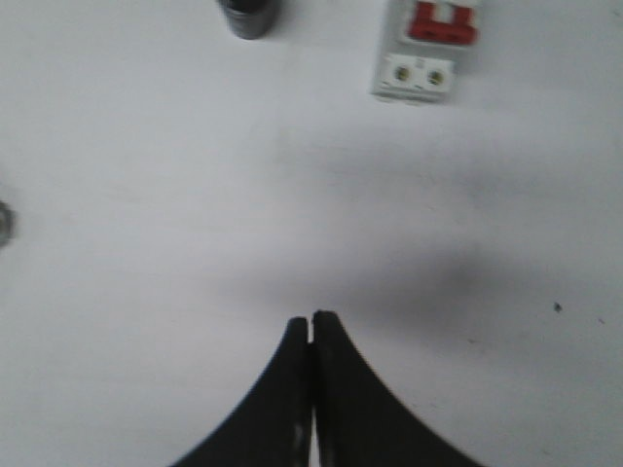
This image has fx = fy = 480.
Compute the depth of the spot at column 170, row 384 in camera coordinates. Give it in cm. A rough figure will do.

30 centimeters.

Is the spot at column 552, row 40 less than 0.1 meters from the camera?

No.

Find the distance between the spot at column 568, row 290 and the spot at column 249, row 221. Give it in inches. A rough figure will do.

8 inches.

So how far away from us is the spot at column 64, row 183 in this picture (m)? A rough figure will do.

0.29 meters.

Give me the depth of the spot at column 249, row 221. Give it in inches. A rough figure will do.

12 inches.

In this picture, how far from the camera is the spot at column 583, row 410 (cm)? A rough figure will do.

32 centimeters.

